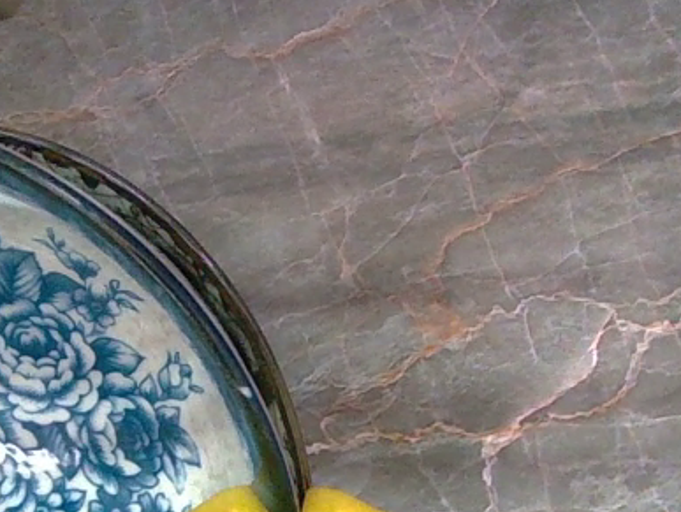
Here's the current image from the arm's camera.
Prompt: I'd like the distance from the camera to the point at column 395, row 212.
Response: 153 mm.

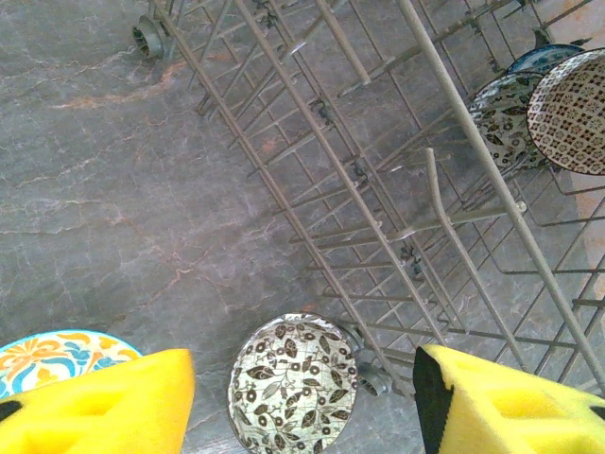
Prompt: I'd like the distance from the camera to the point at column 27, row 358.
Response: 225 mm.

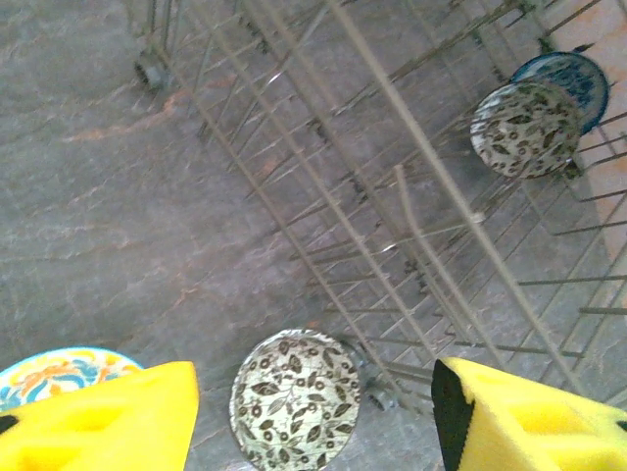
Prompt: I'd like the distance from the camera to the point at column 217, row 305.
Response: 358 mm.

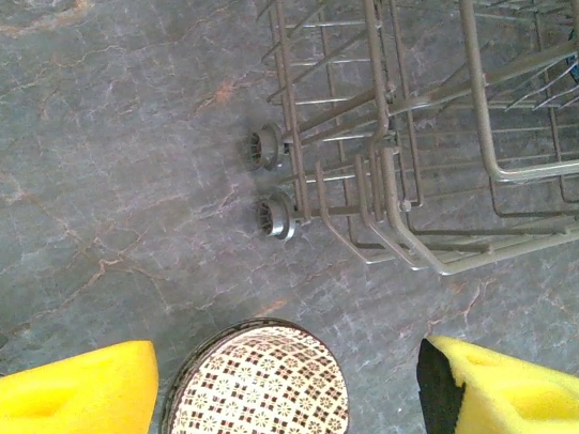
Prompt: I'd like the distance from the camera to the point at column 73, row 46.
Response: 274 mm.

